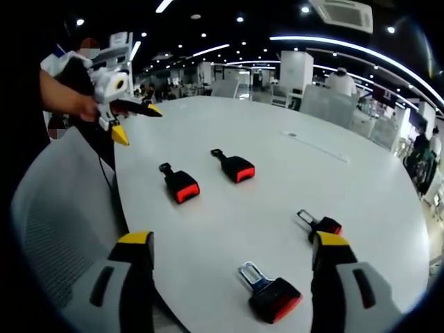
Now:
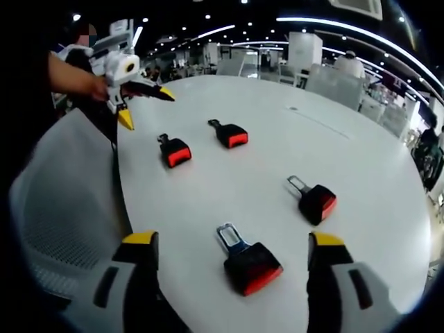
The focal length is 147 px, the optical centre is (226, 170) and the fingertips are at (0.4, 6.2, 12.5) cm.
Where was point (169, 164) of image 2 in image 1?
[177, 200]
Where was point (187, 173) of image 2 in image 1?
[197, 210]
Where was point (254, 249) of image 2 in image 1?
[277, 284]
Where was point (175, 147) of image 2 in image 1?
[182, 182]
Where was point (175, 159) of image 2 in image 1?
[183, 195]
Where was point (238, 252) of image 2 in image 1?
[261, 288]
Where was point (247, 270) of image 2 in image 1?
[273, 303]
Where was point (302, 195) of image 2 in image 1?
[311, 228]
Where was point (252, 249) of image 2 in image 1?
[275, 284]
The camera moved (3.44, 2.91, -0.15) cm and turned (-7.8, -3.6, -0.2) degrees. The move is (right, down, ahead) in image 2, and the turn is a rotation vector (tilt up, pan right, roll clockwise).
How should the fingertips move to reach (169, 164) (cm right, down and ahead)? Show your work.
Same point in image 1: (177, 200)
Lens distortion: small
Corrected for the turn = (177, 200) rotated by (7.8, 3.6, 0.2) degrees = (188, 179)
Shift in x = 188 − 169 = 19 px
Pixels from centre = 188 − 226 = -38 px
Depth = (focal length × move right − pixels from centre × move ahead) / shift = (147 × 3.44 − (-38) × (-0.15)) / 19 = (505.68 − 5.7) / 19 = 499.98 / 19 = 26.3 cm
Right of the camera ≈ -10.8 cm
Down from the camera ≈ -1.1 cm
Offset = (right, down, depth) − fingertips = (-10.8, -1.1, 26.3) − (0.4, 6.2, 12.5) = (-11.2, -7.3, 13.8) cm
Would the fingertips close on that exact spot? no
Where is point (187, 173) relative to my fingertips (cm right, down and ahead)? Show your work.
Same point in image 1: (197, 210)
Lens distortion: small
Corrected for the turn = (197, 210) rotated by (7.8, 3.6, 0.2) degrees = (207, 189)
Shift in x = 207 − 187 = 20 px
Pixels from centre = 207 − 226 = -19 px
Depth = (focal length × move right − pixels from centre × move ahead) / shift = (147 × 3.44 − (-19) × (-0.15)) / 20 = (505.68 − 2.85) / 20 = 502.83 / 20 = 25.1 cm
Right of the camera ≈ -6.9 cm
Down from the camera ≈ 0.6 cm
Offset = (right, down, depth) − fingertips = (-6.9, 0.6, 25.1) − (0.4, 6.2, 12.5) = (-7.3, -5.6, 12.6) cm
Would the fingertips close on that exact spot? no
